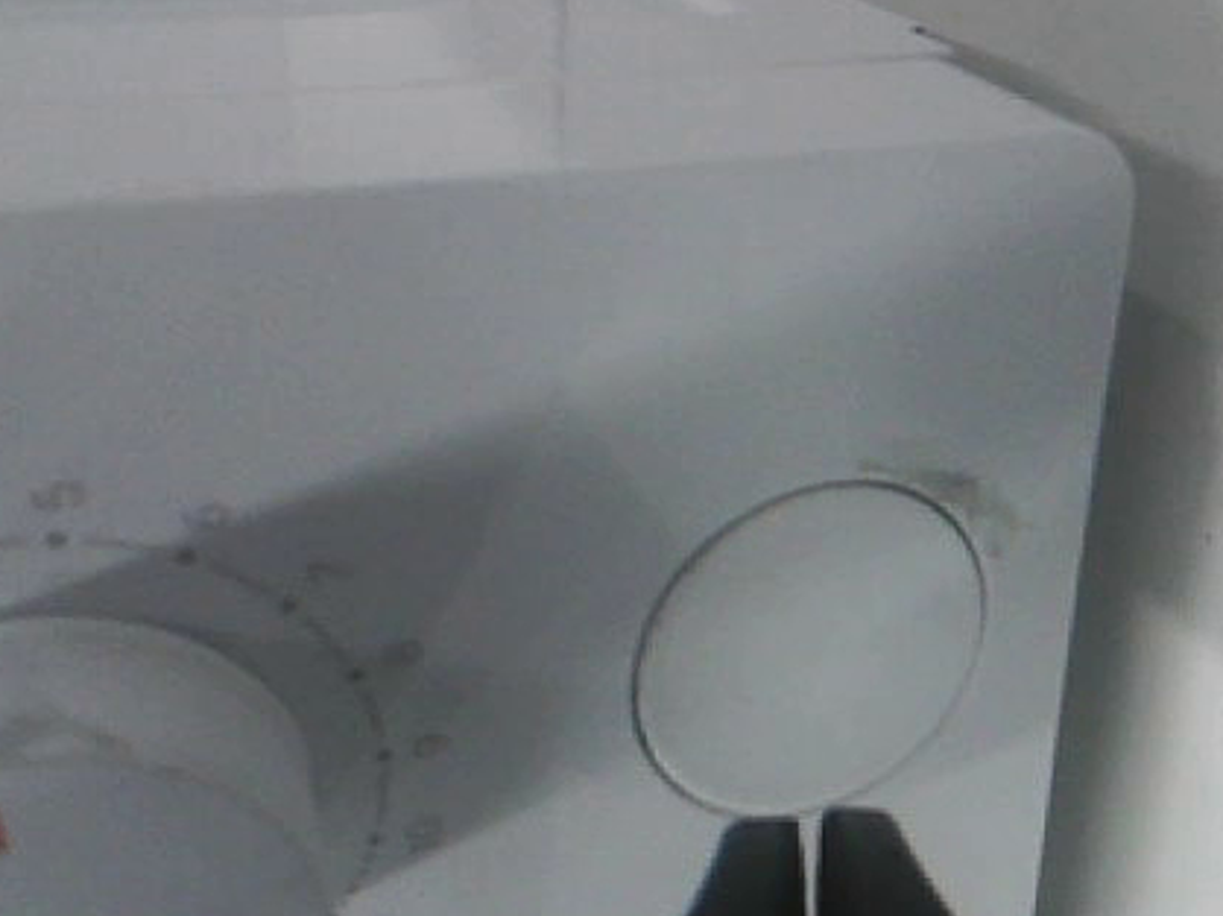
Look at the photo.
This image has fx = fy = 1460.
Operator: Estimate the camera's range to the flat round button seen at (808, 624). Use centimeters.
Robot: about 13.0 centimeters
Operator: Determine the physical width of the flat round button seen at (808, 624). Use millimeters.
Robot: about 35 millimeters
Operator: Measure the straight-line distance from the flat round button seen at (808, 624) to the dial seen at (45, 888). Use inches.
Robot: about 2.5 inches
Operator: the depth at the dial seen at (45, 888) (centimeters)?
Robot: about 9.6 centimeters
